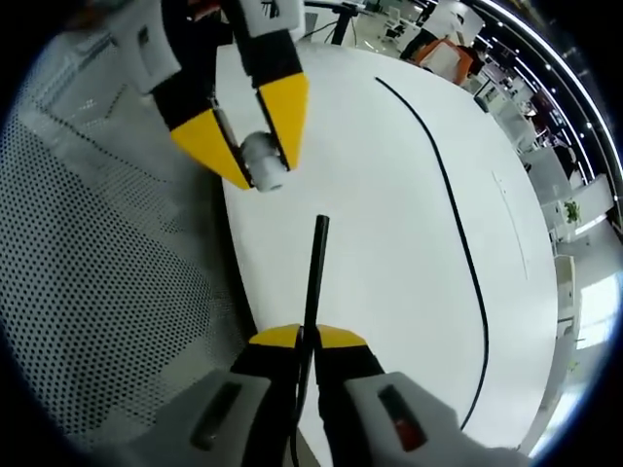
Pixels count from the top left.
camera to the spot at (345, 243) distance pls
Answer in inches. 8 inches
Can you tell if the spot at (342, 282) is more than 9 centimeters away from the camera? Yes
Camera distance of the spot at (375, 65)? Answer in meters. 0.36 meters
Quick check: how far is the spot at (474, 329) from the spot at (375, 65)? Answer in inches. 23 inches
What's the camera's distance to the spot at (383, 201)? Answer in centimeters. 22 centimeters
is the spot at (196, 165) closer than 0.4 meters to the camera Yes
